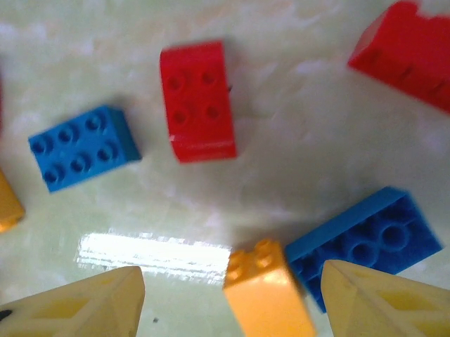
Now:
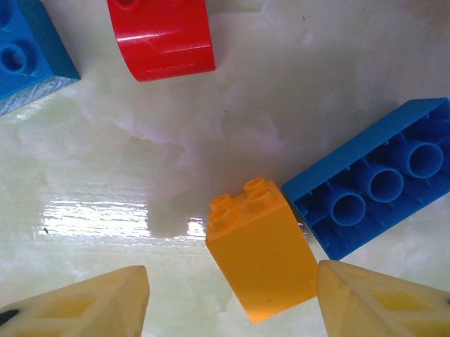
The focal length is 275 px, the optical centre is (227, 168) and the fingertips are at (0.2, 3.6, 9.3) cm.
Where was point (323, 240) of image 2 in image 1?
[314, 294]
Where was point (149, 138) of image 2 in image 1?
[186, 204]
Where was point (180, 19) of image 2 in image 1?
[212, 128]
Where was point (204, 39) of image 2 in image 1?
[229, 139]
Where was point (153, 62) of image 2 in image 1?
[192, 153]
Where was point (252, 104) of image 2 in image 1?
[264, 182]
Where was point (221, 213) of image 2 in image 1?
[235, 265]
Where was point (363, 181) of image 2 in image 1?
[345, 249]
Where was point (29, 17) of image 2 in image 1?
[116, 127]
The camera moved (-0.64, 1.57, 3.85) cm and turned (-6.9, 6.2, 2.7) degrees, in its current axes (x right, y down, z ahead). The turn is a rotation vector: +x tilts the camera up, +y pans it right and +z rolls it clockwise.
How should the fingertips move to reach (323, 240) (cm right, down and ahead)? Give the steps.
Match in image 1: (314, 294)
Lens distortion: small
Without the rotation = (314, 294) rotated by (6.9, -6.2, -2.7) degrees = (284, 250)
Shift in x = 284 - 323 = -39 px
Pixels from centre = 284 - 227 = 57 px
Depth = (focal length * move right - pixels from centre * move ahead) / shift = (275 * (-0.64) - 57 * 3.85) / (-39) = (-176 - 219.45) / (-39) = -395.45 / (-39) = 10.1 cm
Right of the camera = (x - centre x) * depth / focal length = (323 - 227) * 10.1 / 275 = 3.5 cm
Down from the camera = (y - centre y) * depth / focal length = (240 - 168) * 10.1 / 275 = 2.6 cm
From the fingertips = (right, down, depth) - fingertips = (3.5, 2.6, 10.1) - (0.2, 3.6, 9.3) = (3.3, -1.0, 0.8) cm
If I closed now, would that point be between the fingertips? maybe
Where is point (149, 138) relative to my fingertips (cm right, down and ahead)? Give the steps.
Match in image 1: (186, 204)
Lens distortion: small
Without the rotation = (186, 204) rotated by (6.9, -6.2, -2.7) degrees = (156, 174)
Shift in y = 174 - 138 = 36 px
Pixels from centre = 174 - 168 = 6 px
Depth = (focal length * move down - pixels from centre * move ahead) / shift = (275 * 1.57 - 6 * 3.85) / 36 = (431.75 - 23.1) / 36 = 408.65 / 36 = 11.4 cm
Right of the camera = (x - centre x) * depth / focal length = (149 - 227) * 11.4 / 275 = -3.2 cm
Down from the camera = (y - centre y) * depth / focal length = (138 - 168) * 11.4 / 275 = -1.2 cm
From the fingertips = (right, down, depth) - fingertips = (-3.2, -1.2, 11.4) - (0.2, 3.6, 9.3) = (-3.4, -4.8, 2.1) cm
If I closed now, would that point be between the fingertips? no
